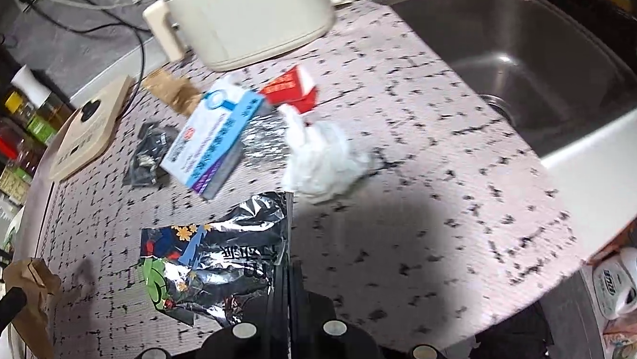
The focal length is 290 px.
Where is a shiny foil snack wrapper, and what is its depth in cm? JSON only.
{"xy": [213, 256], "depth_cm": 13.0}
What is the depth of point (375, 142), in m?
0.23
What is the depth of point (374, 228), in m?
0.20
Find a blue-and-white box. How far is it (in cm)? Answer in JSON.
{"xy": [213, 139], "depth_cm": 25.4}
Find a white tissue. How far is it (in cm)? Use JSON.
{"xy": [324, 163], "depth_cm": 19.9}
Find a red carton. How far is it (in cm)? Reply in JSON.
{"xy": [291, 92], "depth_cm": 27.7}
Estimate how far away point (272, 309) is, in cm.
8.9
